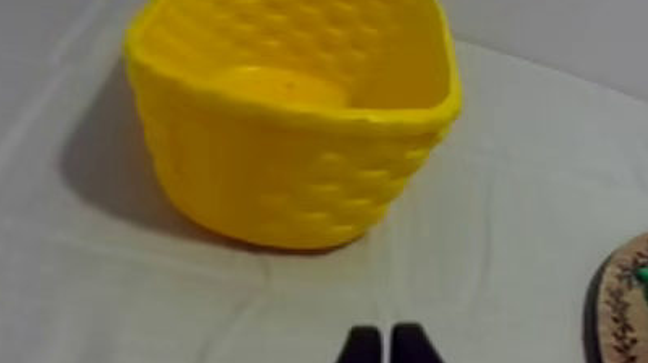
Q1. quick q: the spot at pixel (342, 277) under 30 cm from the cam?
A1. no

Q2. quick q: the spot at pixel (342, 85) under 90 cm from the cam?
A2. yes

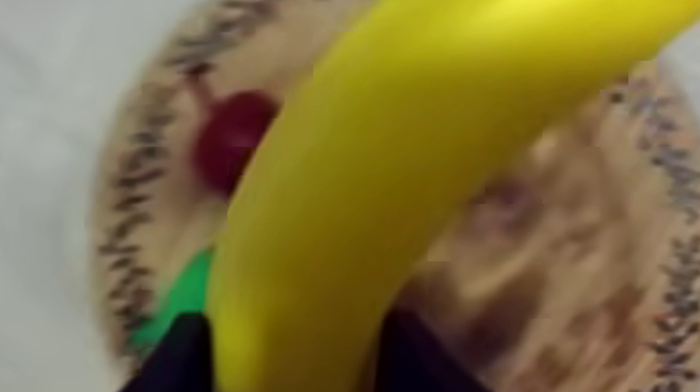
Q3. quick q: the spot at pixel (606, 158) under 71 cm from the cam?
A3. yes

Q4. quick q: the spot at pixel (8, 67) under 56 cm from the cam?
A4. yes

